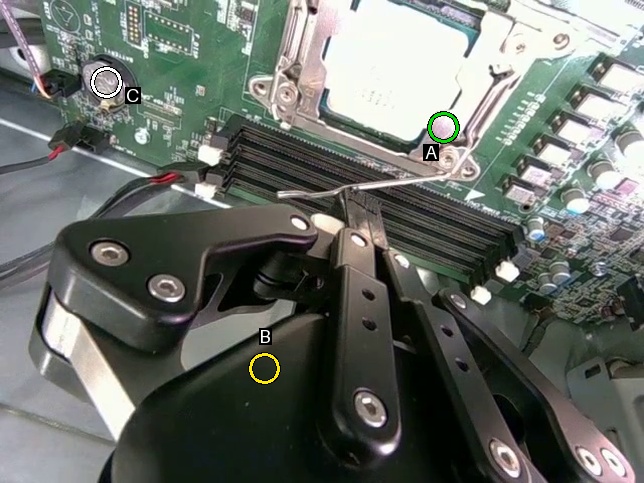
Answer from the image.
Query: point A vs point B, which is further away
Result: Point A.
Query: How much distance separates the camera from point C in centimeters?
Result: 17.1 centimetres.
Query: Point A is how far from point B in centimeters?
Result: 11.8 centimetres.
